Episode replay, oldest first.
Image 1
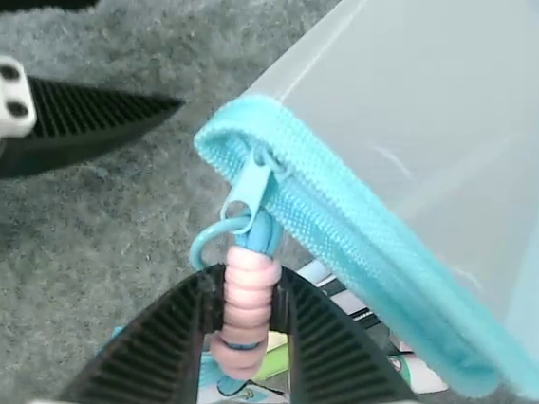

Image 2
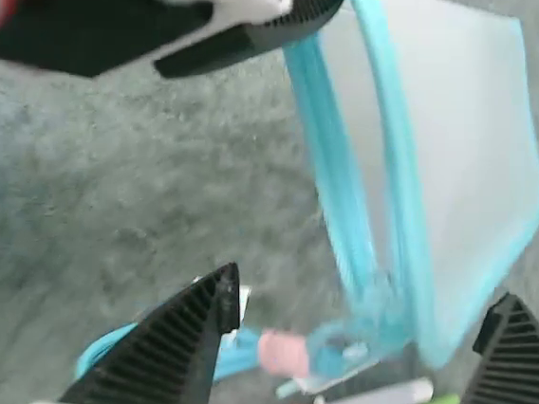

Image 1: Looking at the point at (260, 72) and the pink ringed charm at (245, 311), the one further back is the point at (260, 72).
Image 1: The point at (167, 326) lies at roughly 97 millimeters from the camera.
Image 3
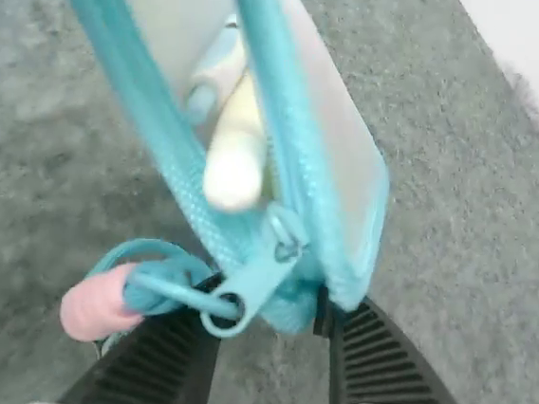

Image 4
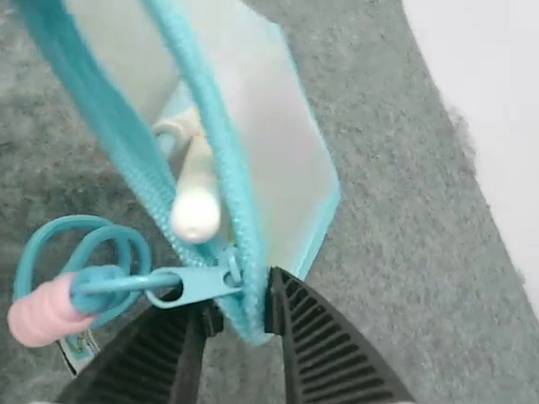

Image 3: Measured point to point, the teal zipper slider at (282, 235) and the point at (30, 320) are 131 millimeters apart.
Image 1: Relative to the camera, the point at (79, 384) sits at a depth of 78 millimeters.
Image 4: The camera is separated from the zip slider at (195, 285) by 102 millimeters.
